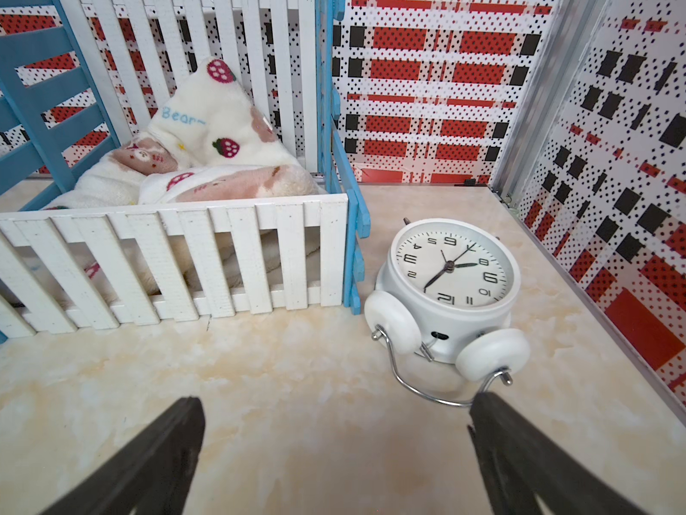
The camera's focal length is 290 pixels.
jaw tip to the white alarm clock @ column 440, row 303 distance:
13.3 cm
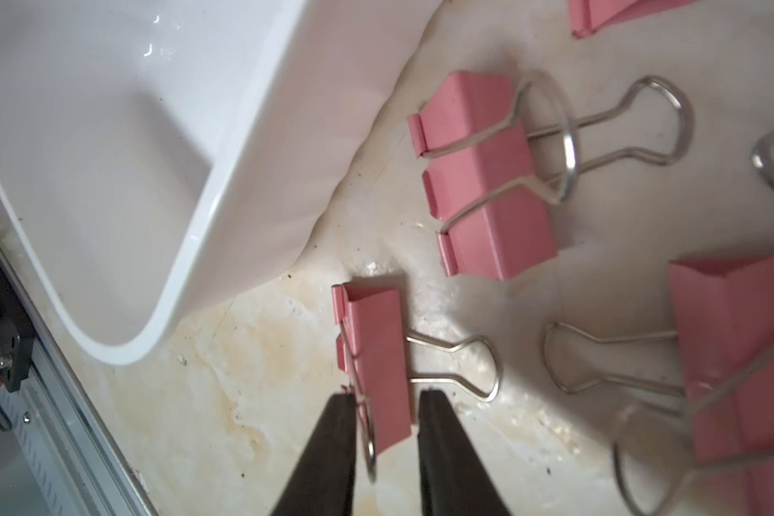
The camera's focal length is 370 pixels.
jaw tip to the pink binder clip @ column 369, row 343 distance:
3.1 cm
